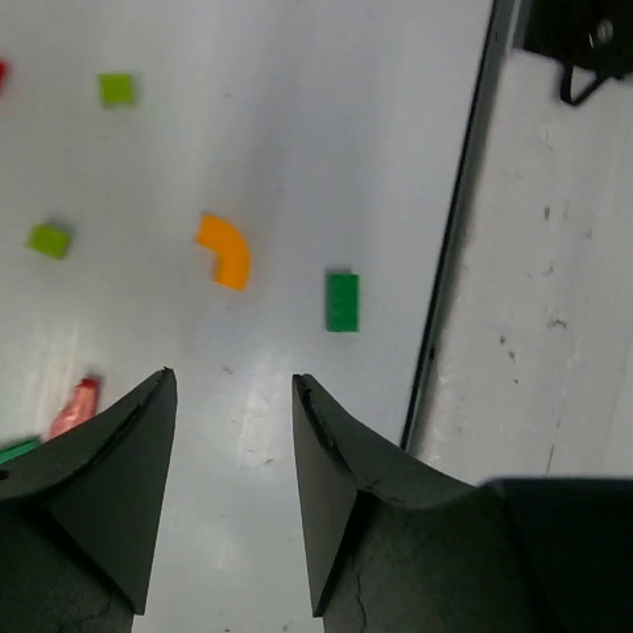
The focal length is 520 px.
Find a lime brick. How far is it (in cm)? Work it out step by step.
Pixel: (48, 240)
Edges: (30, 233), (68, 248)
Size in pixels = sqrt((68 - 30)^2 + (248 - 233)^2) = 41 px
Physical size: about 1.9 cm
Depth = focal length * physical size / size in pixels = 520 * 1.9 / 41 = 24.1 cm
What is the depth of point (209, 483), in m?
0.288
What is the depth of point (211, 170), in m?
0.269
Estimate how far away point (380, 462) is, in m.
0.083
